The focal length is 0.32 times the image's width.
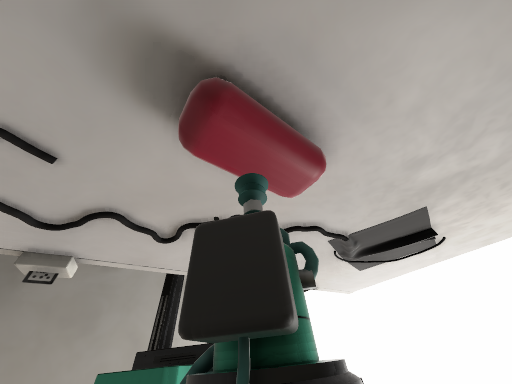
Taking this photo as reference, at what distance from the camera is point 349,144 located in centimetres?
27.2

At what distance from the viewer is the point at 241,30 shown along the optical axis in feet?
0.56

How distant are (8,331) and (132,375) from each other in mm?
1770

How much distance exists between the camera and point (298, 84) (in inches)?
8.15

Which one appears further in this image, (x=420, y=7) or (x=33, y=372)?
(x=33, y=372)

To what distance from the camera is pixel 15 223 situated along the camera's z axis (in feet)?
1.12

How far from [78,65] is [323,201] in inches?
15.25

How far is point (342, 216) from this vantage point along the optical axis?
0.41 metres

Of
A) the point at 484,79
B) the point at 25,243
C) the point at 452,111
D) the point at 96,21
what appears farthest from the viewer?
the point at 25,243

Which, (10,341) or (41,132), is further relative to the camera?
(10,341)

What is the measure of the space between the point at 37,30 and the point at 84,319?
2.46 metres

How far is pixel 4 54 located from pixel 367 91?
1.208 feet

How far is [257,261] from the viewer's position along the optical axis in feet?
0.18

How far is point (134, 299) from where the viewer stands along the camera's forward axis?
1968 mm

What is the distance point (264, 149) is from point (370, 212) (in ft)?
1.10

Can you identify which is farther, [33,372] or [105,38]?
[33,372]

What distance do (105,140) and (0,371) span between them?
2.41 metres

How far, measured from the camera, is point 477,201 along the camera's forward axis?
16.09 inches

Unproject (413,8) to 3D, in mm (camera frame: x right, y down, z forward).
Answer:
(144, -168, 168)

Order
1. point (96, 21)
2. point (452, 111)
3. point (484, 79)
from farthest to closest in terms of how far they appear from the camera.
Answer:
point (452, 111), point (484, 79), point (96, 21)

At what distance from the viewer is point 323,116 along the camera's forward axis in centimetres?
23.7

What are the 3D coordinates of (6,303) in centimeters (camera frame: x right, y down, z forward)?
(-207.4, 92.7, 152.7)

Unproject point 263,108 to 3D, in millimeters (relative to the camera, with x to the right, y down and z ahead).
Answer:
(8, -87, 191)
